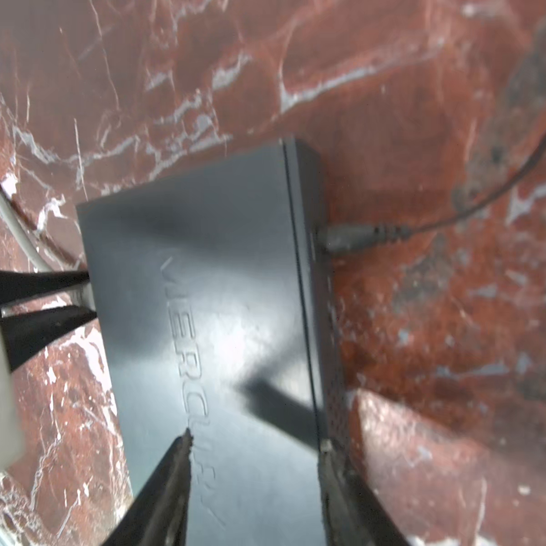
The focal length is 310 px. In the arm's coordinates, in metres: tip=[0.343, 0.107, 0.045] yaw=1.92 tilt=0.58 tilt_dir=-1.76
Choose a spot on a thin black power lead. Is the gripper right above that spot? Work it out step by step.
Thin black power lead: at (359, 237)
Going straight down, the gripper lands at: (264, 429)
Offset right in the image: about 0.025 m
Offset up in the image: about 0.060 m
Image right, in the arm's axes = (cos(yaw), sin(yaw)) = (cos(1.92), sin(1.92)) = (-0.342, 0.940)
Image up, in the arm's axes = (-sin(yaw), cos(yaw)) = (-0.940, -0.342)
Move = offset right * image right + offset up * image up = 0.025 * (-0.342, 0.940) + 0.060 * (-0.940, -0.342) = (-0.065, 0.003) m
Goal = tip + move = (0.343, 0.107) + (-0.065, 0.003) = (0.278, 0.110) m
Distance to move = sqrt((-0.065)^2 + 0.003^2) = 0.065 m
Lined up (within 0.02 m)? 0.065 >= 0.02, so no
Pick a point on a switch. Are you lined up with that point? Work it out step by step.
Switch: at (227, 307)
Going straight down, the gripper lands at: (264, 429)
Offset right in the image: about -0.014 m
Offset up in the image: about 0.038 m
Image right, in the arm's axes = (cos(yaw), sin(yaw)) = (cos(1.92), sin(1.92)) = (-0.342, 0.940)
Image up, in the arm's axes = (-sin(yaw), cos(yaw)) = (-0.940, -0.342)
Move = offset right * image right + offset up * image up = -0.014 * (-0.342, 0.940) + 0.038 * (-0.940, -0.342) = (-0.031, -0.026) m
Goal = tip + move = (0.343, 0.107) + (-0.031, -0.026) = (0.312, 0.081) m
Distance to move = sqrt((-0.031)^2 + (-0.026)^2) = 0.040 m
Lined up (within 0.02 m)? 0.040 >= 0.02, so no
